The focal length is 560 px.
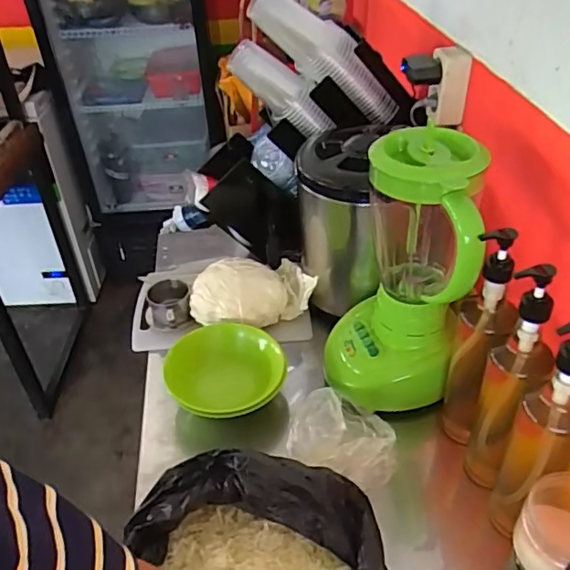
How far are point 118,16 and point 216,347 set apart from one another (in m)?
1.50

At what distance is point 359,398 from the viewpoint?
790 mm

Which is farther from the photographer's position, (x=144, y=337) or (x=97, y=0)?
(x=97, y=0)

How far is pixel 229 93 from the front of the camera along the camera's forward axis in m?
1.69

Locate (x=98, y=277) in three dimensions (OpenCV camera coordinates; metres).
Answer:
(-0.714, -0.030, 2.138)

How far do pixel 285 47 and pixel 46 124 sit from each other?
1.11 meters

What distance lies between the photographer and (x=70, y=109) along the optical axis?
1828mm

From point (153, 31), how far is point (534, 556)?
6.187 feet

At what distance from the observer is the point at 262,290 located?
36.14 inches

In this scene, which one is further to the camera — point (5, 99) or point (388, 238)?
point (5, 99)

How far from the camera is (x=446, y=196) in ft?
2.02

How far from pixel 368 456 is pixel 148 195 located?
1.67 meters

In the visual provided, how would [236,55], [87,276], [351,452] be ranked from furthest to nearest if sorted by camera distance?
[87,276], [236,55], [351,452]

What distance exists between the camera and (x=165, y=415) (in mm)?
823

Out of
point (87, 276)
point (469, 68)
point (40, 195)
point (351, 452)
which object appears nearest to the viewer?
point (351, 452)

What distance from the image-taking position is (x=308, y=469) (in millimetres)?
612

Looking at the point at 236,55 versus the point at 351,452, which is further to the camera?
the point at 236,55

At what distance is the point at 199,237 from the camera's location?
4.048ft

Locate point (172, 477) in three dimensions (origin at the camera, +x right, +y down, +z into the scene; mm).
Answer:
(-125, 213, 621)

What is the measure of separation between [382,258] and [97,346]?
4.975 ft

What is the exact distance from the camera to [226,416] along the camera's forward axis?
29.84 inches

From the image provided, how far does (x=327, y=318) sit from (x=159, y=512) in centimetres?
46.1

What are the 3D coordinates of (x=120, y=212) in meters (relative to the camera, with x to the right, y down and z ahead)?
(-0.629, -0.277, 2.135)
